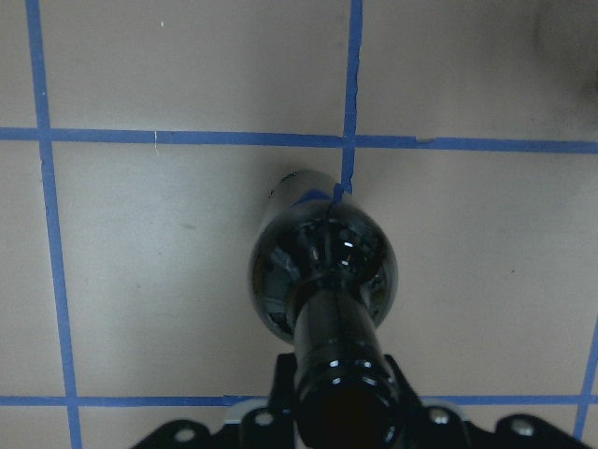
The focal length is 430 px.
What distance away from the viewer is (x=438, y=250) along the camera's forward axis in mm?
375

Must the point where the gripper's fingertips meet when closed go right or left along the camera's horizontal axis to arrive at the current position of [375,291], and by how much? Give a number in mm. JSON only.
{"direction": "right", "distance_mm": 20}

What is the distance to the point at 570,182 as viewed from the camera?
0.365 meters

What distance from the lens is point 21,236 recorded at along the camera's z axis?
1.173ft

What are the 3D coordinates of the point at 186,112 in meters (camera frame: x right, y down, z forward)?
(-0.092, -0.087, 0.340)

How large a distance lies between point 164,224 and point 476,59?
0.284m

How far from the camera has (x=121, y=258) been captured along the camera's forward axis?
0.365 metres

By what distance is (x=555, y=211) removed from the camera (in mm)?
371

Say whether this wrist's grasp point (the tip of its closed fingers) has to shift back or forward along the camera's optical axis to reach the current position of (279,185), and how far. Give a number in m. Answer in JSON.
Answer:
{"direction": "forward", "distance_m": 0.179}

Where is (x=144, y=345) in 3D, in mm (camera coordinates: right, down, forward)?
(-141, 108, 385)

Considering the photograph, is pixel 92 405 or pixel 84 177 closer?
pixel 84 177

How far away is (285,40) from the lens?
0.330m

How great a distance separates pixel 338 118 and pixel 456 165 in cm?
10.6

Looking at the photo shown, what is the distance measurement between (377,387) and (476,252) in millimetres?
290

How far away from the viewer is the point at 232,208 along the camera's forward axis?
1.177 ft

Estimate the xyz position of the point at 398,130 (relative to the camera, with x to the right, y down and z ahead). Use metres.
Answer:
(0.077, -0.075, 0.350)

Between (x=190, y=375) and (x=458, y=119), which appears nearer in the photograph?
(x=458, y=119)

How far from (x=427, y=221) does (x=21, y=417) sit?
0.410m

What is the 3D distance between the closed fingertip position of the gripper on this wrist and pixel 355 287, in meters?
0.037

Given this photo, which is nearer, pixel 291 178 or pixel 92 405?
pixel 291 178

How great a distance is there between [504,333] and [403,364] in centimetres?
9.6

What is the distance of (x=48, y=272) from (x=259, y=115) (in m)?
0.223

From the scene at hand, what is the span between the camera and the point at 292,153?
1.149 ft

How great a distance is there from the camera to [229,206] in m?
0.358

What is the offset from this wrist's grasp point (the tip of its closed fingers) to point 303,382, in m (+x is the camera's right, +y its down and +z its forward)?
(-0.012, -0.014, -0.039)
